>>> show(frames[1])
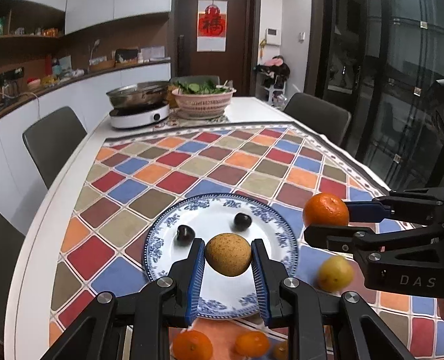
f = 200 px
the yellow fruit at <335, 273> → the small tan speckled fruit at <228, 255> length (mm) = 176
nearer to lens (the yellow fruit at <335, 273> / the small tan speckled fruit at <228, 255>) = small tan speckled fruit
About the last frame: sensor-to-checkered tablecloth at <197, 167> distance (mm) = 463
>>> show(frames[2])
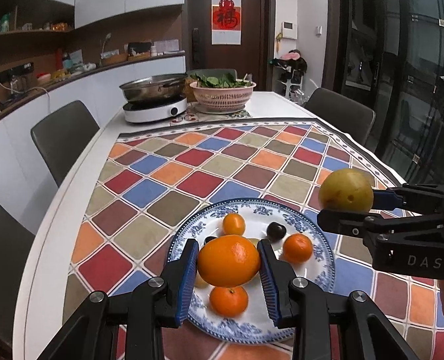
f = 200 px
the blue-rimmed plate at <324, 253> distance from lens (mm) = 235
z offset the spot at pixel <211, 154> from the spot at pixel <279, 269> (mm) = 387
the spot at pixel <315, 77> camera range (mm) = 1697
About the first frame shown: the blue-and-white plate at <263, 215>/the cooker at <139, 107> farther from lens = cooker
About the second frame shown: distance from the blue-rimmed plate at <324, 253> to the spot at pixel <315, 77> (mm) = 2012
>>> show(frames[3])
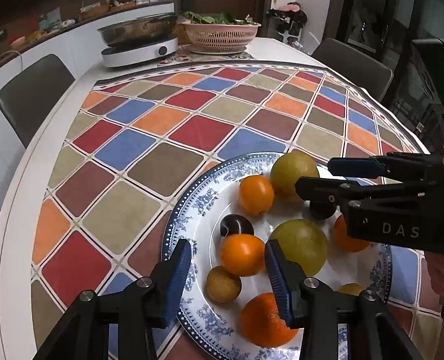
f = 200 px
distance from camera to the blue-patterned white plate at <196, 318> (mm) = 117
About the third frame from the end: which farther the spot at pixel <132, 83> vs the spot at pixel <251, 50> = spot at pixel <251, 50>
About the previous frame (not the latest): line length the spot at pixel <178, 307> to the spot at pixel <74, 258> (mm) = 282
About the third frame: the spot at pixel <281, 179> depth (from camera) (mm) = 173
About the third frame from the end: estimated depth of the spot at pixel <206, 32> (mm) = 1848
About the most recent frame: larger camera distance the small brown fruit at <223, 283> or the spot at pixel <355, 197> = small brown fruit at <223, 283>
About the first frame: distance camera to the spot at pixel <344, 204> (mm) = 153
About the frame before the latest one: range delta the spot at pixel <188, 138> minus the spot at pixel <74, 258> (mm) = 316
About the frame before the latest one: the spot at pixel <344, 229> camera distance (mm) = 122
